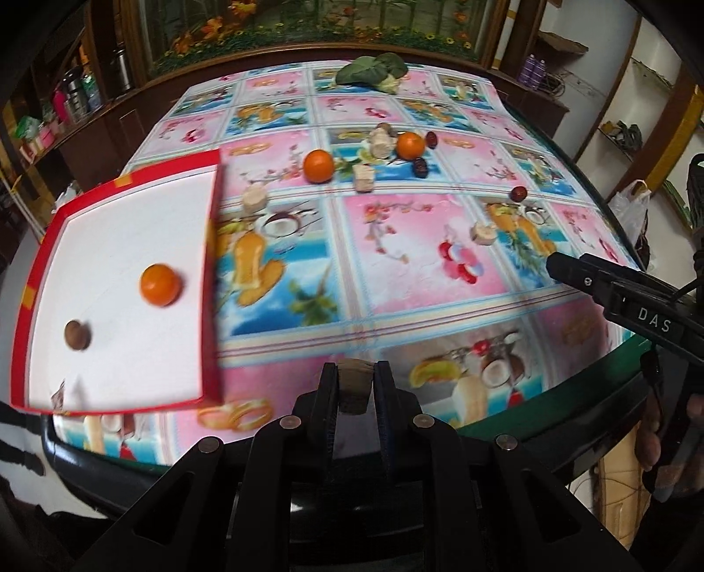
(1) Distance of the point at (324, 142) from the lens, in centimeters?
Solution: 30
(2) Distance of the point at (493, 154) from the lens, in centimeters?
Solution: 34
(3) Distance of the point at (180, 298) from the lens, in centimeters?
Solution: 18
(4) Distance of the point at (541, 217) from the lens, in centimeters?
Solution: 28
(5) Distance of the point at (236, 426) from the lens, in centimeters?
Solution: 15
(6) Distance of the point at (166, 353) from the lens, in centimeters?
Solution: 16
